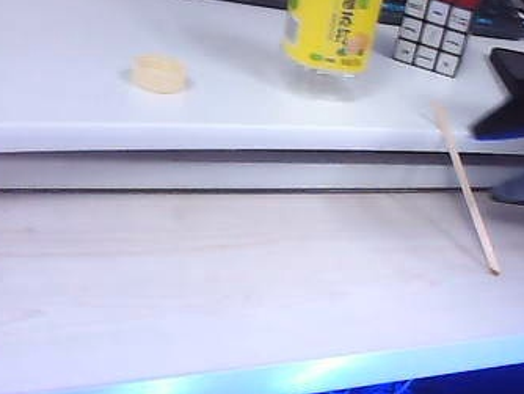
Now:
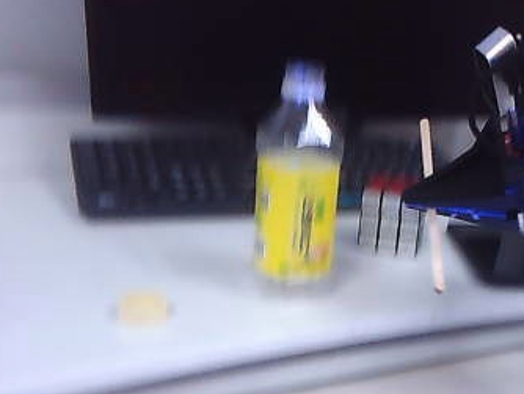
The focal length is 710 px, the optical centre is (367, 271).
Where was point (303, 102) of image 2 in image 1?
out of view
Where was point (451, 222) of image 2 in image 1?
[498, 45]
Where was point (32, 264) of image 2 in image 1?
[39, 12]
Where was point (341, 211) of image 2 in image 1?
[383, 9]
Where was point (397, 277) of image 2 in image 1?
[435, 91]
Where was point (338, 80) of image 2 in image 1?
out of view
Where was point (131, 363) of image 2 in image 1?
[143, 129]
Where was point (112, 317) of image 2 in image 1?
[124, 80]
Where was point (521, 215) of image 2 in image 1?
moved
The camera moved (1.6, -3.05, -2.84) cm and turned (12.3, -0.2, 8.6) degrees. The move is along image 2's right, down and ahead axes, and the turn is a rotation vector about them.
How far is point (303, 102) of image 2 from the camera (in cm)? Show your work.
Same point in image 1: out of view, so can't triangulate
Depth ≈ 52.0 cm
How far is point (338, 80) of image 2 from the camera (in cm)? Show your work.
Same point in image 1: out of view, so can't triangulate
Depth ≈ 84.5 cm
